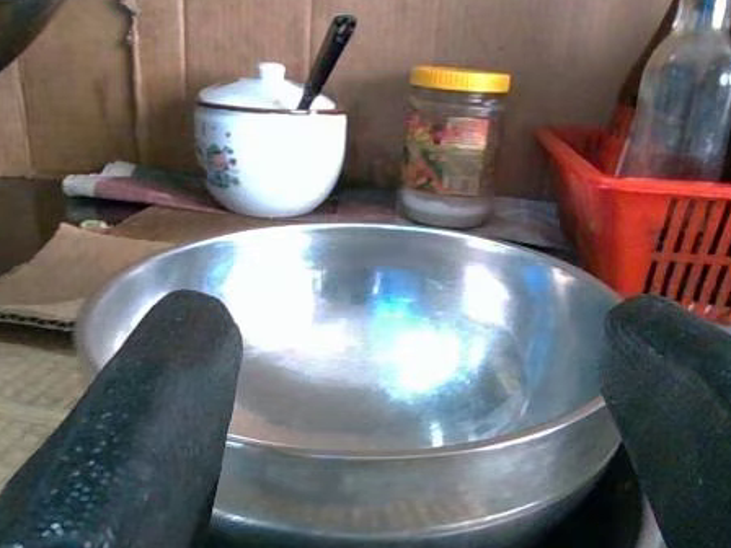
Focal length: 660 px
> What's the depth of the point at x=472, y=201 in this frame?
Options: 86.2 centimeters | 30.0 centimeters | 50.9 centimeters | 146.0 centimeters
50.9 centimeters
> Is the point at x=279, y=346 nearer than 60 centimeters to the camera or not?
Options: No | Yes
Yes
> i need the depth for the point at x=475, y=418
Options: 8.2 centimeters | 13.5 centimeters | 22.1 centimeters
22.1 centimeters
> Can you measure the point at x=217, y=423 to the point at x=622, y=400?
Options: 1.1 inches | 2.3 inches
2.3 inches
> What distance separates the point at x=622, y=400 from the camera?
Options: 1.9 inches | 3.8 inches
3.8 inches
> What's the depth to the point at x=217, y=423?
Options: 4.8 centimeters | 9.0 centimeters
9.0 centimeters
